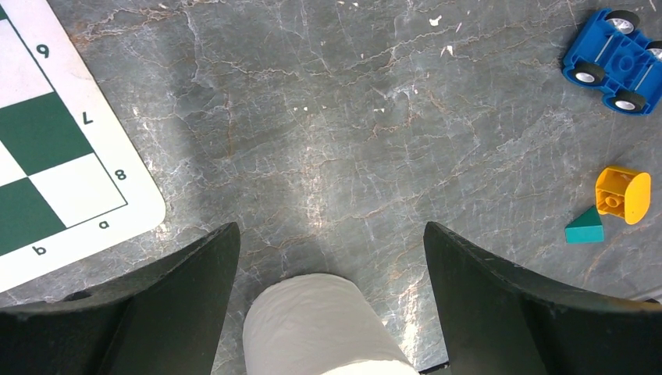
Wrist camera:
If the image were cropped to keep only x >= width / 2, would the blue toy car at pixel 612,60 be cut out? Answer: no
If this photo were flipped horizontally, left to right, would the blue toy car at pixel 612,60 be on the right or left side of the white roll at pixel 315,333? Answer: left
